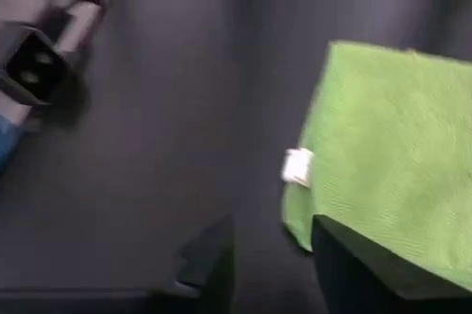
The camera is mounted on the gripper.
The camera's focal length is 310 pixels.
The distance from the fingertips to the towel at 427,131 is 14.5 cm.
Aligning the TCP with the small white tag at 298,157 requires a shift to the right.
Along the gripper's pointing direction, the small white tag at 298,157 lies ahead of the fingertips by 9.8 cm.
